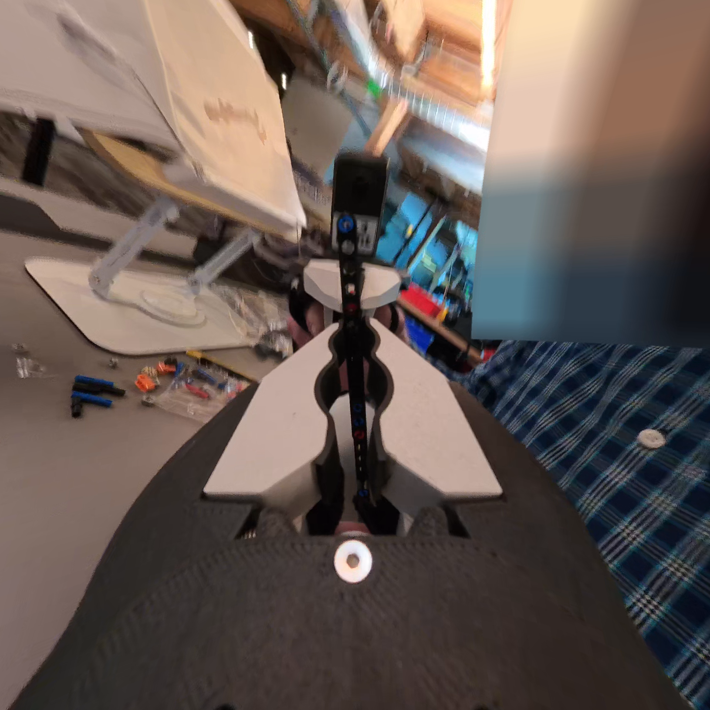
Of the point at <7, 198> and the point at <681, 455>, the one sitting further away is the point at <7, 198>.
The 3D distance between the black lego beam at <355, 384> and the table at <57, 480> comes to 189 millimetres.
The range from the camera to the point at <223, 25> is 332 millimetres.
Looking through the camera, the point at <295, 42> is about 4766 millimetres away.
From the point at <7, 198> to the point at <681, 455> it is 727 millimetres.
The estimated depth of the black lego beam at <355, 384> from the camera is 138 millimetres.
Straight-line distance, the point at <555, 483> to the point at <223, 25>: 513 millimetres.
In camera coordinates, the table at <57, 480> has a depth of 175 millimetres.
